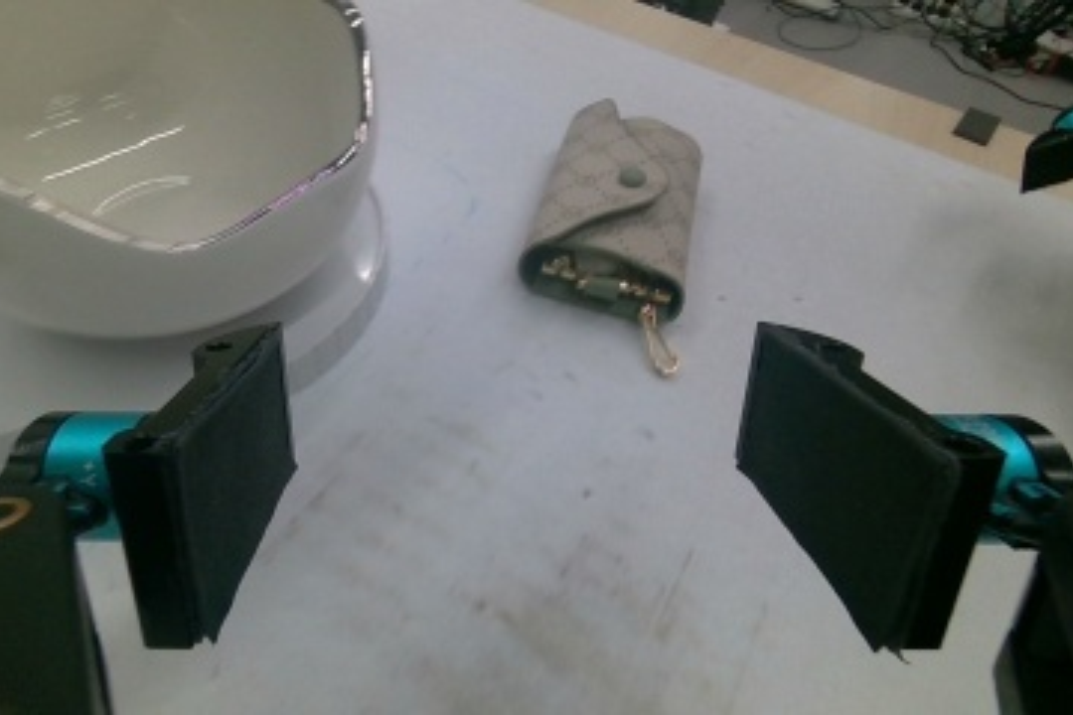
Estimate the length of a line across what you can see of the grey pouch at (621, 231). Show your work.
Actual size ≈ 5.8 cm
Edges: (540, 202), (686, 255)
Size in the image = √((686 - 540)² + (255 - 202)²) = 155 px
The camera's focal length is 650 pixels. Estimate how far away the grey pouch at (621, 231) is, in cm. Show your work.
Depth = focal length · actual size / size in the image = 650 · 5.8 / 155 = 24.3 cm
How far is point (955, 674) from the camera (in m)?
0.170
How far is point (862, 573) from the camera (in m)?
0.077
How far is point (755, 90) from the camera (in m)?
0.379
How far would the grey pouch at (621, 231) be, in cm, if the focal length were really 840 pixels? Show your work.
Depth = focal length · actual size / size in the image = 840 · 5.8 / 155 = 31.4 cm
